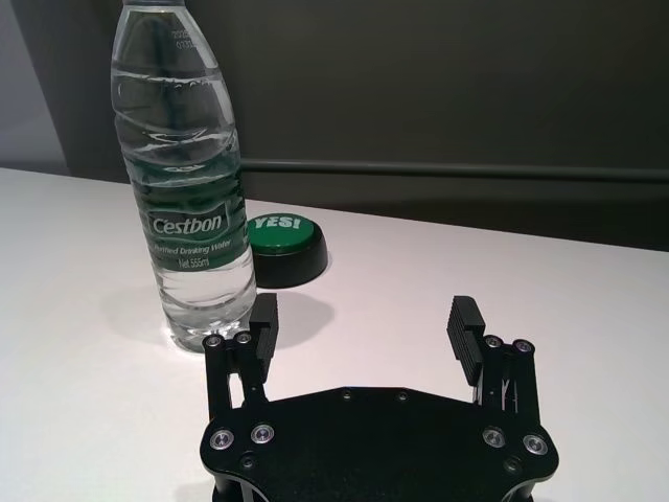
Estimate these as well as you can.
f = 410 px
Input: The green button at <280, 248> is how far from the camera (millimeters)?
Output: about 340 millimeters
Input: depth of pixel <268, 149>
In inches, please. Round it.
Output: about 33 inches
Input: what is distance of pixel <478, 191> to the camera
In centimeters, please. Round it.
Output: about 84 centimeters
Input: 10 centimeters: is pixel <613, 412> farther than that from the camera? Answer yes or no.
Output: yes
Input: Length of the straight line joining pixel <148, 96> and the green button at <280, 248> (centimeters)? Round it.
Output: about 17 centimeters
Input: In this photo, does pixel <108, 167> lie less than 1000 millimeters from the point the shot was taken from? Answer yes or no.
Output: yes
